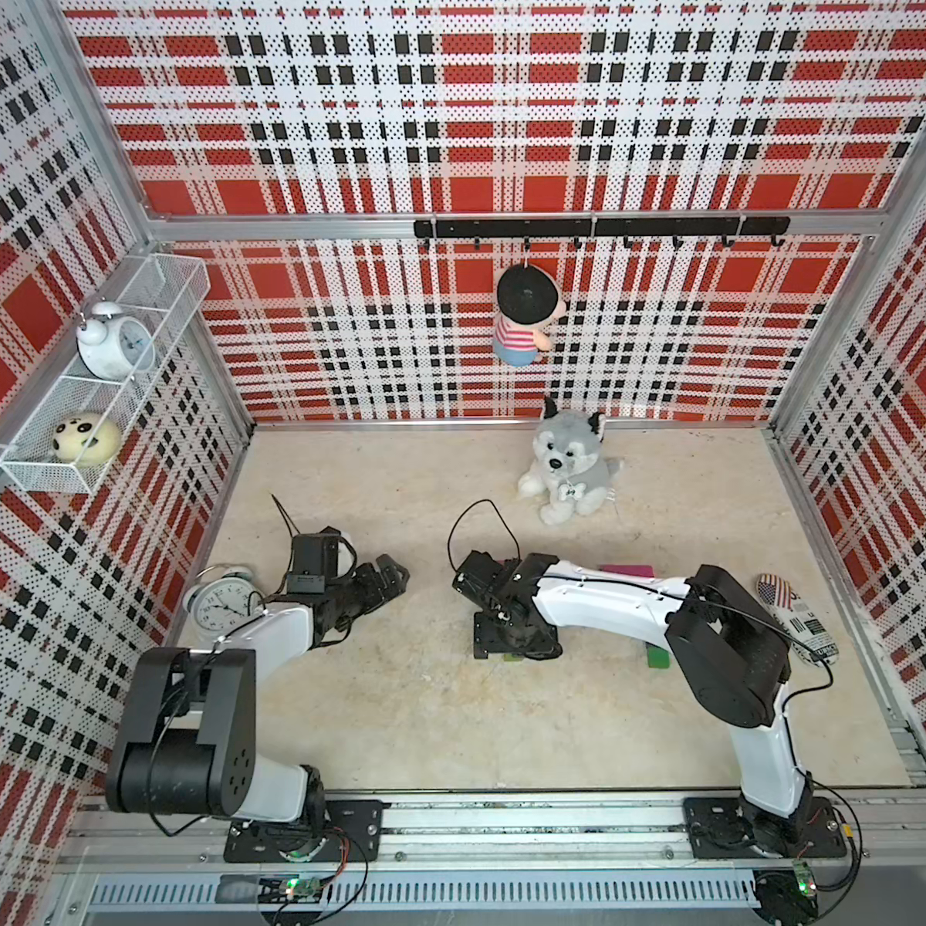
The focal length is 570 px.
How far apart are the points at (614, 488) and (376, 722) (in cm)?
60.5
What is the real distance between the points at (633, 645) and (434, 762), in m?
0.359
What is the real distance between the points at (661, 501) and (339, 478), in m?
0.645
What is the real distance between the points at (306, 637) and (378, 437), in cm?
64.8
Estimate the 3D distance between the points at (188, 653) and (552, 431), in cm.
63.6
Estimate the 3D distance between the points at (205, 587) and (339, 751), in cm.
34.5
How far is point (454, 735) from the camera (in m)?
0.839
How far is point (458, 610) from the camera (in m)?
0.963
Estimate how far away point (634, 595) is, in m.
0.566
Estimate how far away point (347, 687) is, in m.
0.879
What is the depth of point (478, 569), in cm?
74.4
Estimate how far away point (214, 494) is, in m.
1.174
